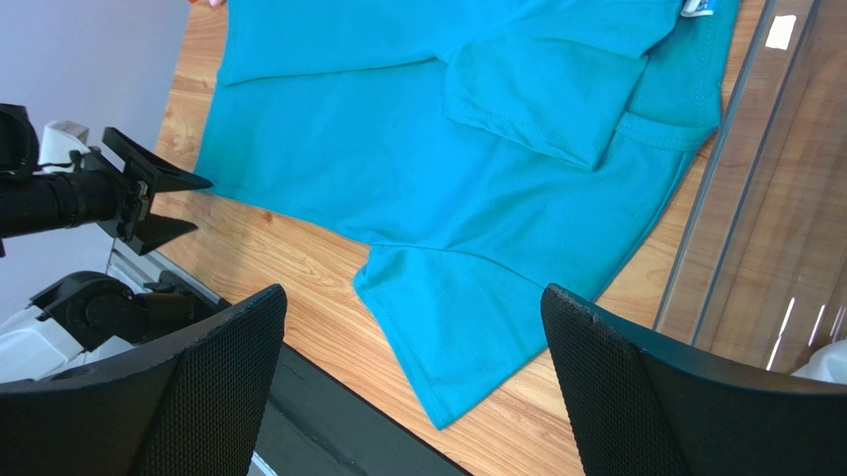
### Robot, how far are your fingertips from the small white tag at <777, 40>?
24.9 cm

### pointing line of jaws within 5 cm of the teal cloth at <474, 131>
no

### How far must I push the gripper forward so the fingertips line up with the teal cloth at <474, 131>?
19.9 cm

